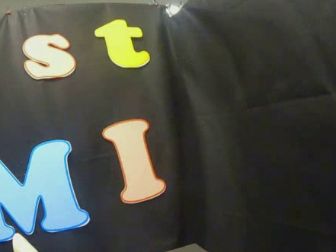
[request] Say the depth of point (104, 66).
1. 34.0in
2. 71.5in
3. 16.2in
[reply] 1
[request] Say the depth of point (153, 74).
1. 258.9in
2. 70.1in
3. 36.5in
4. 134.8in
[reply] 3
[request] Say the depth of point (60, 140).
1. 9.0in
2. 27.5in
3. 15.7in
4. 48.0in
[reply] 2
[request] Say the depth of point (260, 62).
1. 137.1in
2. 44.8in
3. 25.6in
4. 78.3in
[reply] 3
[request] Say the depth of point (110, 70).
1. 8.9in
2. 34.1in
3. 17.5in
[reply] 2
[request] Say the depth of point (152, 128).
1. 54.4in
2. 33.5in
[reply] 2
